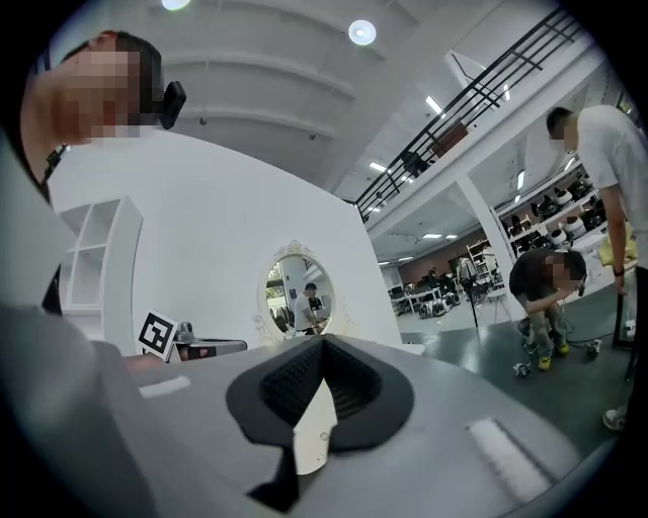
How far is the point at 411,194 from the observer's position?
2576 mm

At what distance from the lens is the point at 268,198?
3.652ft

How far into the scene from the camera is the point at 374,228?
3603 mm

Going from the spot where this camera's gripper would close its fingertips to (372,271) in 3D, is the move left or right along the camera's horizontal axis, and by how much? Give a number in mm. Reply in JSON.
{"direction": "right", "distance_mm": 439}

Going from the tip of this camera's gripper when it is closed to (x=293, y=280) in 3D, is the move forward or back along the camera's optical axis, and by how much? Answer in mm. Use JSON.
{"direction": "forward", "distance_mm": 890}

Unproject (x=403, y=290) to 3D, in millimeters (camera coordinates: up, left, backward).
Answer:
(-1332, -3243, -5774)

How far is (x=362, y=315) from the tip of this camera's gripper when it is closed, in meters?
1.108

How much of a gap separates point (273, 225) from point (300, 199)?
15.04 inches

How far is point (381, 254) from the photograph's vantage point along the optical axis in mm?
5267

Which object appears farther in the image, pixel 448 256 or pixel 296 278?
pixel 448 256

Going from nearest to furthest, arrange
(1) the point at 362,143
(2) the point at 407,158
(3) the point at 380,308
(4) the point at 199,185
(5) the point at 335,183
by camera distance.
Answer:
(4) the point at 199,185 < (3) the point at 380,308 < (2) the point at 407,158 < (1) the point at 362,143 < (5) the point at 335,183

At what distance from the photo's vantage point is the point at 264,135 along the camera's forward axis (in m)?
3.187

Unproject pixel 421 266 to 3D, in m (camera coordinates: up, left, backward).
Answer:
(-0.348, -4.110, -5.806)

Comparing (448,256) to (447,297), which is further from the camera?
(448,256)

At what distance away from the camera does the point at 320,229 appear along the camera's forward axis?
1.233 m

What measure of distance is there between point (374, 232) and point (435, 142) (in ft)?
7.730

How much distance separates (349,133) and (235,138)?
3.049 metres

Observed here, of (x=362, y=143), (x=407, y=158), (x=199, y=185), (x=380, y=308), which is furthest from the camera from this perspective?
(x=362, y=143)

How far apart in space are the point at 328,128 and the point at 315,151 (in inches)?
29.28

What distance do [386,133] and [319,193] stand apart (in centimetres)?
389.3

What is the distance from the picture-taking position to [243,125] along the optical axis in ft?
9.258

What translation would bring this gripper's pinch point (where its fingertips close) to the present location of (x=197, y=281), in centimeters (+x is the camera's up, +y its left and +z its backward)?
(-7.3, 66.8, -57.3)

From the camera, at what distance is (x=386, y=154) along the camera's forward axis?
13.269 ft

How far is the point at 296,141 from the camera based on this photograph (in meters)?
3.522

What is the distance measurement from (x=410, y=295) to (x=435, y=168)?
470.2cm

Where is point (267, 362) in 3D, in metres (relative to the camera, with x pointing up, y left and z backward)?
(-0.053, 0.028, -0.066)
